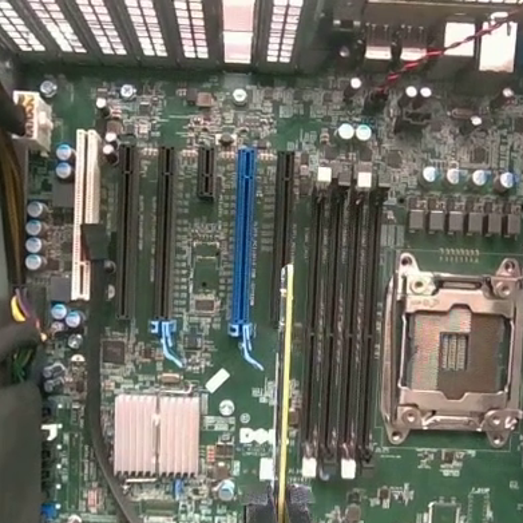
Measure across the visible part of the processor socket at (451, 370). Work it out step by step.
Real size ≈ 8.3 cm
Edges: (449, 429), (456, 274)
Size in the image = √((456 − 449)² + (429 − 274)²) = 155 px
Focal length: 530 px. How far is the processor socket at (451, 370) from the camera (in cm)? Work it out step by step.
Distance from the camera = focal length × real size / size in the image = 530 × 8.3 / 155 = 28.4 cm
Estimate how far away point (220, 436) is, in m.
0.29
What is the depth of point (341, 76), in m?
0.28
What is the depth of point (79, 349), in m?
0.28
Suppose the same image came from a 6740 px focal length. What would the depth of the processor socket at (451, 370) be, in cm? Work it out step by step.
Distance from the camera = focal length × real size / size in the image = 6740 × 8.3 / 155 = 360.9 cm
